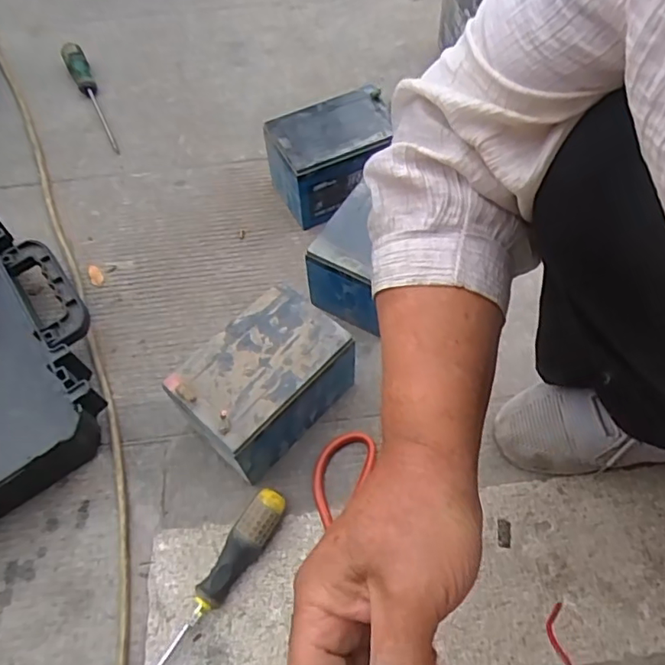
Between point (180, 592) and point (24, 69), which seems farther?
point (24, 69)

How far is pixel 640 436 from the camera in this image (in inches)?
18.83

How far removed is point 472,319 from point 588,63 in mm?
118

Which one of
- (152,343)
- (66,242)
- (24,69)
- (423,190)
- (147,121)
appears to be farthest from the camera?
(24,69)

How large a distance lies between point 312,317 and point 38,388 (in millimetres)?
331

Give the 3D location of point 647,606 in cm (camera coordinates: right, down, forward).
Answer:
(26.9, 23.4, 46.5)

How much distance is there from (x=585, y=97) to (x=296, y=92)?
729mm

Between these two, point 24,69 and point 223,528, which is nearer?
point 223,528

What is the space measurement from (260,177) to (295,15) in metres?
0.418

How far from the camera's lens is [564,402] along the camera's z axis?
520 mm

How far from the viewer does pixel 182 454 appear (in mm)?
555

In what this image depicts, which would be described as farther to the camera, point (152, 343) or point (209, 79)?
point (209, 79)

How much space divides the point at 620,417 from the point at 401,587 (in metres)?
0.359

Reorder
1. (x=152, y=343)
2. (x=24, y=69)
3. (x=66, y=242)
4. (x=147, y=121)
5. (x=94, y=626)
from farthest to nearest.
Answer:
1. (x=24, y=69)
2. (x=147, y=121)
3. (x=66, y=242)
4. (x=152, y=343)
5. (x=94, y=626)

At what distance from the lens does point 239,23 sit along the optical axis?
966 mm

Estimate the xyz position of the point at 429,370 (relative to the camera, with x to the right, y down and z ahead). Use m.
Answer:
(0.046, 0.018, 0.257)

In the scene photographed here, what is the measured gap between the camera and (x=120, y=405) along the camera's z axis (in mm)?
585

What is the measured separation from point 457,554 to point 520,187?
0.162 meters

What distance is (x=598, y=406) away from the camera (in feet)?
1.667

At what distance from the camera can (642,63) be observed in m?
0.156

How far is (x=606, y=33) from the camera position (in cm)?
18.5

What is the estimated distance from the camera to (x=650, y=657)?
1.474 ft

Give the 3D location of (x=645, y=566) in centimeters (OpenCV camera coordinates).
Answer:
(27.7, 20.7, 48.2)
